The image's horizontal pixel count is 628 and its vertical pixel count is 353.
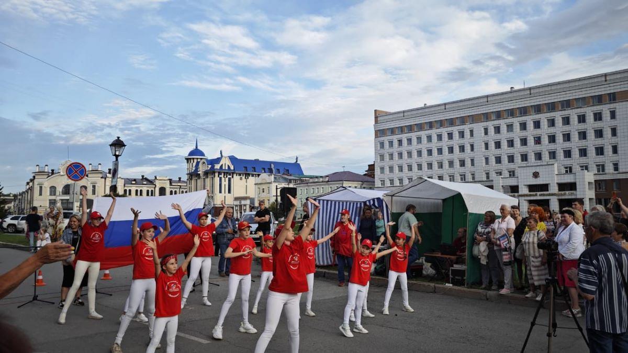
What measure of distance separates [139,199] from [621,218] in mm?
12960

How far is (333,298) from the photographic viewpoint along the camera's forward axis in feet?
37.6

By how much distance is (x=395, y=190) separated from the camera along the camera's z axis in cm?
1595

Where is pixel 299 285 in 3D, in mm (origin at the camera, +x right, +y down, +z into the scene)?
(-195, 1425, 5824)

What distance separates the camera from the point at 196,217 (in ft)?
43.9

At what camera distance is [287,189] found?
9.97 metres

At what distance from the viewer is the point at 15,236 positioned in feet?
118

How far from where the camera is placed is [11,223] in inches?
1730

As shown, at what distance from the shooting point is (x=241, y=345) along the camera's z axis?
7148mm

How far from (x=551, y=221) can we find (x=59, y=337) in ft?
40.5

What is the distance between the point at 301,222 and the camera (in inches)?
776

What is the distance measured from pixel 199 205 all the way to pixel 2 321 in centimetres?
1200

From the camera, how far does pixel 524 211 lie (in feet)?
250

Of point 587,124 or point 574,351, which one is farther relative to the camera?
point 587,124

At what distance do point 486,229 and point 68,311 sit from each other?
10.3 meters

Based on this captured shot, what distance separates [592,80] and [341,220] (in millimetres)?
82513

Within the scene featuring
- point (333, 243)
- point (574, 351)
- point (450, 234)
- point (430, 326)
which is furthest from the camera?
point (450, 234)

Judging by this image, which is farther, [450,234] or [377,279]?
[450,234]

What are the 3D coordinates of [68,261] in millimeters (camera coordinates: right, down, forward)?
(-5062, 1747, 9164)

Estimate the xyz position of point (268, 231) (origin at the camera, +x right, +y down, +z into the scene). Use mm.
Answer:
(-1538, 1884, 15109)

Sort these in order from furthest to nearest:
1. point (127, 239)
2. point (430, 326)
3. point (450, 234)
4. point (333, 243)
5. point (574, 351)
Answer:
point (450, 234) → point (333, 243) → point (127, 239) → point (430, 326) → point (574, 351)

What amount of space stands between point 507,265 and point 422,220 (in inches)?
251
